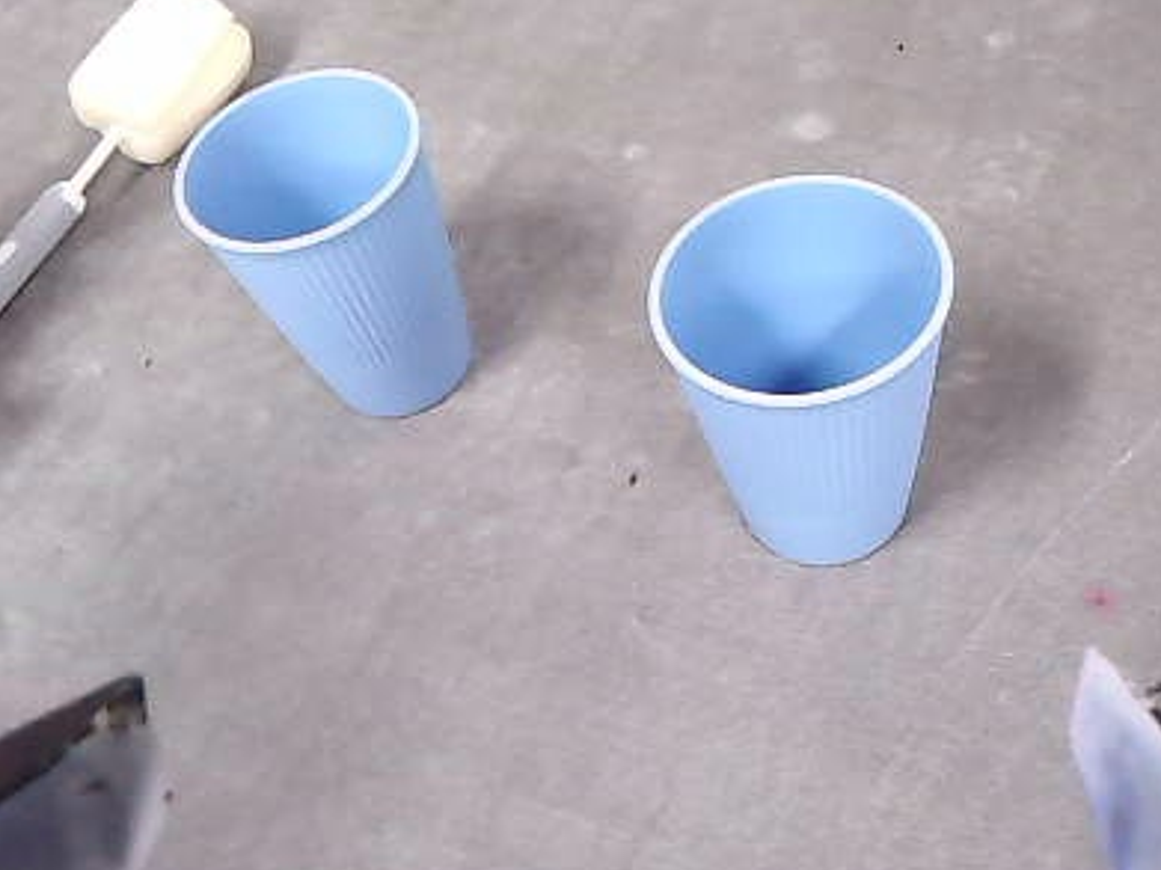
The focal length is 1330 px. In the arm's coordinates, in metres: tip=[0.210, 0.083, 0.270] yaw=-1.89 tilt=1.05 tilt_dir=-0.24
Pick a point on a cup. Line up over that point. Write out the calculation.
Cup: pixel (803, 298)
Going straight down, the gripper lands: below the image
Error right in the image ~ 0.028 m
Error up in the image ~ 0.236 m
Image right, in the arm's axes = (cos(yaw), sin(yaw)) = (cos(-1.89), sin(-1.89)) = (-0.314, -0.949)
Image up, in the arm's axes = (-sin(yaw), cos(yaw)) = (0.949, -0.314)
Move = error right * image right + error up * image up = 0.028 * (-0.314, -0.949) + 0.236 * (0.949, -0.314) = (0.215, -0.101) m
Target = tip + move = (0.210, 0.083) + (0.215, -0.101) = (0.425, -0.018) m
Length of the move = sqrt(0.215**2 + (-0.101)**2) = 0.238 m
Lined up before the move (within 0.02 m)? 0.238 >= 0.02, so no
